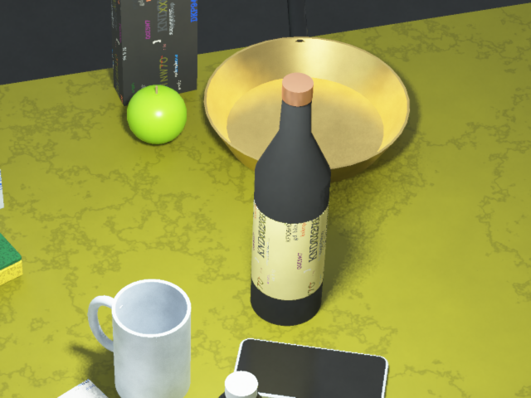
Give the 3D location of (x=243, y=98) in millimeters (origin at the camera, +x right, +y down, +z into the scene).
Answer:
(-26, -121, 2131)

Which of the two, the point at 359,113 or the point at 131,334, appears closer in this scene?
the point at 131,334

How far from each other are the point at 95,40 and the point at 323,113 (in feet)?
4.612

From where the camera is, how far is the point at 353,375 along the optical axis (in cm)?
181.1

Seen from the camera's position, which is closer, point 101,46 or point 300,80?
point 300,80

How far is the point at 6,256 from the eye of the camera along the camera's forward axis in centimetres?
189.1

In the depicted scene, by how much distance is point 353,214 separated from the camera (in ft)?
6.548

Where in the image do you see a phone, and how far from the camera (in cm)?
(311, 371), 181.4 cm

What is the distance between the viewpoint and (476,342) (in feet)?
6.105

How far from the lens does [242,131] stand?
2087 millimetres

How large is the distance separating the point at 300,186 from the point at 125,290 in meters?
0.201

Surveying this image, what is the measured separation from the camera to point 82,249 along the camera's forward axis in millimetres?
1942

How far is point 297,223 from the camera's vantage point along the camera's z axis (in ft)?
5.794

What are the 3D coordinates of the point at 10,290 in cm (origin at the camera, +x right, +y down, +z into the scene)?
(-27.2, 9.8, 189.4)

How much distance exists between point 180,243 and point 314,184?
261 mm

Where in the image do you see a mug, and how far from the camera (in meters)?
(146, 353), 1.723 meters

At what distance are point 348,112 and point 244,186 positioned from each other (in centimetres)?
17.9

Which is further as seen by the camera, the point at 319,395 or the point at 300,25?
the point at 300,25

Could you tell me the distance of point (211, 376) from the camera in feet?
5.957
